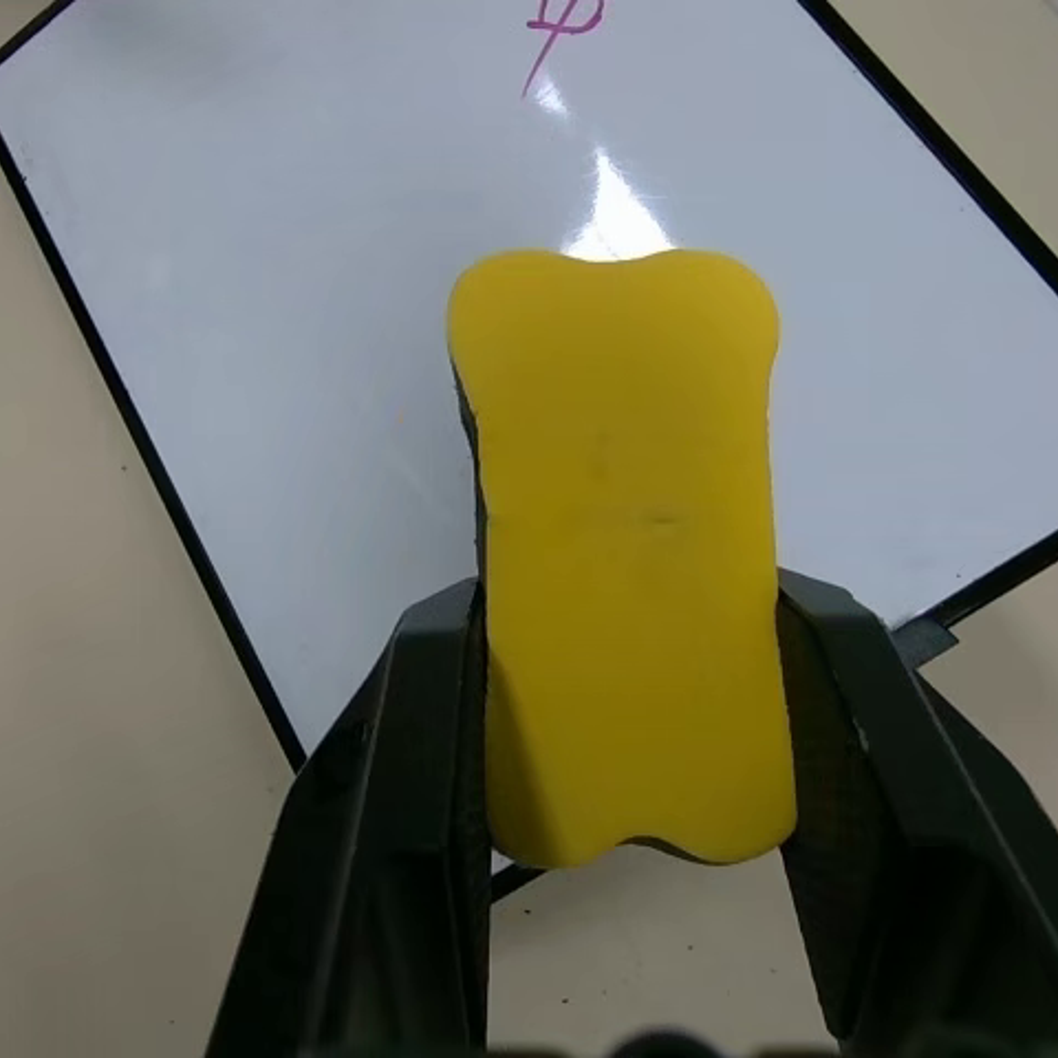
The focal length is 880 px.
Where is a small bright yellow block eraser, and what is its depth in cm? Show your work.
Pixel: (616, 380)
Endpoints: (610, 264), (631, 839)
Span in pixels = sqrt((631 - 610)**2 + (839 - 264)**2) = 575 px
Physical span ~ 6.1 cm
Distance = focal length * physical span / span in pixels = 880 * 6.1 / 575 = 9.3 cm
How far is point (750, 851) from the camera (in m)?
0.08
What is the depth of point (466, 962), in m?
0.07
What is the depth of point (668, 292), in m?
0.10
